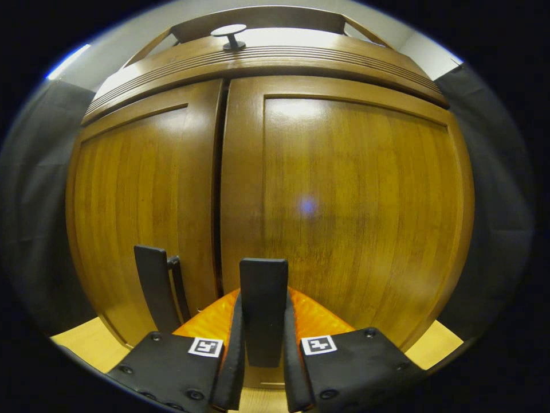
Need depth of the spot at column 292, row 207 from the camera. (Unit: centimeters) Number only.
14.4
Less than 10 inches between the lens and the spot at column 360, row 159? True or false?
True
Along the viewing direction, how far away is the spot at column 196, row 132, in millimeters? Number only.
140
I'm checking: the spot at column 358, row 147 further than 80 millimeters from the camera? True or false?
True
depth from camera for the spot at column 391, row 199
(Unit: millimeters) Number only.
141
